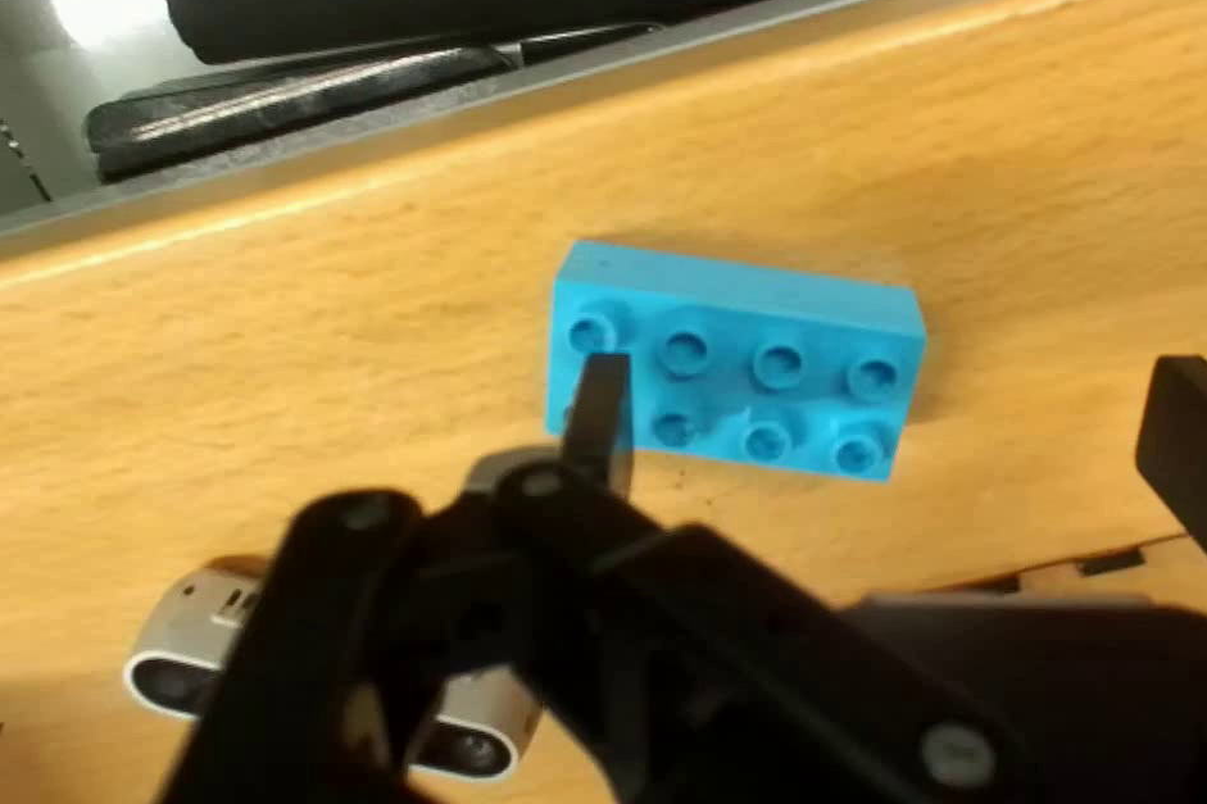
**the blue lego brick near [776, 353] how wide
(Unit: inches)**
Close to 1.5 in.

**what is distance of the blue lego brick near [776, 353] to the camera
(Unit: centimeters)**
17.9 cm from the camera.

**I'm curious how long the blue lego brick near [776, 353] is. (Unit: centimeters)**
Around 6.9 cm long.

